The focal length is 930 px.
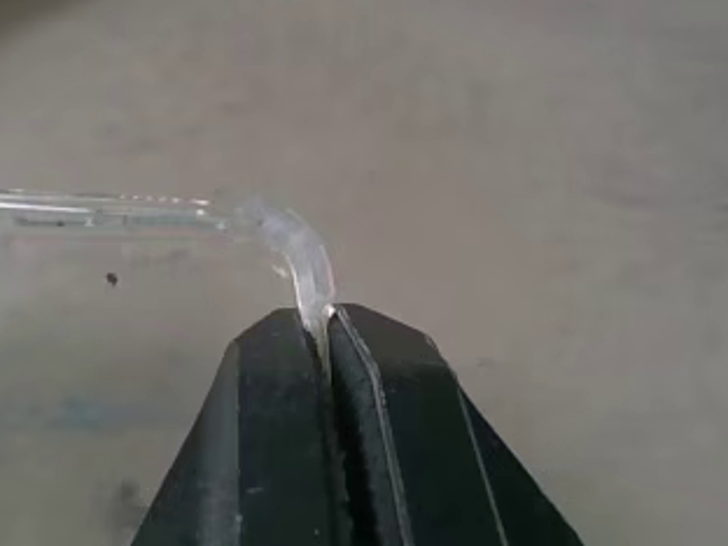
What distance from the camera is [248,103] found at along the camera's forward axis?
14.4cm

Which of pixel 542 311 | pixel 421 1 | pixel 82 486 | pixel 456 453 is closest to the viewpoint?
pixel 456 453

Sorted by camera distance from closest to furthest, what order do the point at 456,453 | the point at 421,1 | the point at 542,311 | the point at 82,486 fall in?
the point at 456,453 < the point at 82,486 < the point at 542,311 < the point at 421,1

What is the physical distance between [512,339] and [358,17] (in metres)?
0.068

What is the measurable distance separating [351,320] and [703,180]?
96 millimetres

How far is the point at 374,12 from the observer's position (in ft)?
0.548

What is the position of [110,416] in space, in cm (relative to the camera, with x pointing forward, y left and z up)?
(10.7, 3.0, -1.7)

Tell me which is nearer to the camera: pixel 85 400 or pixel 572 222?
pixel 85 400

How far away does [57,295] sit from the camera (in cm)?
11.3

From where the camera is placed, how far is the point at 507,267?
13.8cm

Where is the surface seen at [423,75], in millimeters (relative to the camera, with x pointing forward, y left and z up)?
(160, -10, 34)

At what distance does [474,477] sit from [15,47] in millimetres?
106

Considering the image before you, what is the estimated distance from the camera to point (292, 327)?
0.090 metres

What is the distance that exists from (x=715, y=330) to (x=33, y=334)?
97 millimetres

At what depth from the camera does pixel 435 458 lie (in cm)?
6.8

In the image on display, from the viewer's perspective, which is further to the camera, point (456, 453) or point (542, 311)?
point (542, 311)

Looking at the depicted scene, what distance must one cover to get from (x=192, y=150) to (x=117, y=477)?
0.052 metres

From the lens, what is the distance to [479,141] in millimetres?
153

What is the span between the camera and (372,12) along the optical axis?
0.547 feet

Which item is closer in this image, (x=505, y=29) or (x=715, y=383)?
(x=715, y=383)

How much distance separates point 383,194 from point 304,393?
68mm

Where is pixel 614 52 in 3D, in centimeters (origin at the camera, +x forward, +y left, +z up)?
(17.9, -4.6, 4.1)

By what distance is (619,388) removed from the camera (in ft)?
0.426
